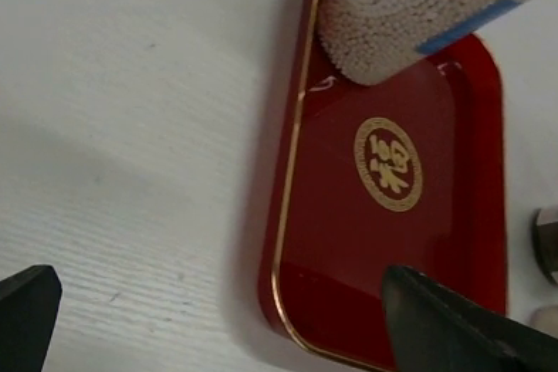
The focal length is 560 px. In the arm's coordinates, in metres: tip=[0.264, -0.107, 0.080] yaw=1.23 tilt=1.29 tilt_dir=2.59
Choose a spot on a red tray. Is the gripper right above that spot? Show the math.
Red tray: pixel (389, 179)
Spot straight below the gripper: (114, 312)
Offset right in the image ≈ 0.154 m
Offset up in the image ≈ 0.087 m
Image right, in the arm's axes = (cos(yaw), sin(yaw)) = (cos(1.23), sin(1.23)) = (0.334, 0.942)
Image up, in the arm's axes = (-sin(yaw), cos(yaw)) = (-0.942, 0.334)
Move = offset right * image right + offset up * image up = 0.154 * (0.334, 0.942) + 0.087 * (-0.942, 0.334) = (-0.031, 0.174) m
New position = tip + move = (0.264, -0.107) + (-0.031, 0.174) = (0.233, 0.067) m
Length of the move = sqrt((-0.031)^2 + 0.174^2) = 0.177 m
Lined up (within 0.02 m)? 0.177 >= 0.02, so no
